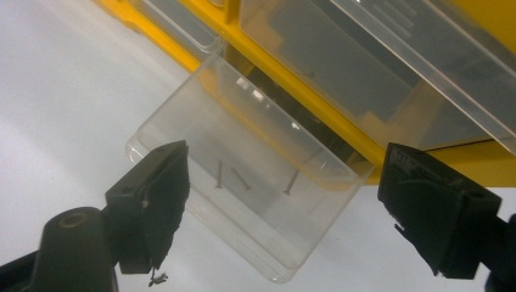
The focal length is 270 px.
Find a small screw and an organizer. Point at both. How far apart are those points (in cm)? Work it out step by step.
Small screw: at (242, 179), depth ≈ 15.9 cm
Organizer: at (274, 186), depth ≈ 16.1 cm
Gap in the image plane ≈ 2.0 cm
Depth gap = 16.1 - 15.9 = 0.2 cm
Straight-line distance = sqrt(gap in the image plane^2 + depth gap^2) = sqrt(2.0^2 + 0.2^2) = 2.0 cm
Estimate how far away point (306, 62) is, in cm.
13.0
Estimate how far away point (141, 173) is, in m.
0.073
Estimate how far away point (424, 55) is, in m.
0.072
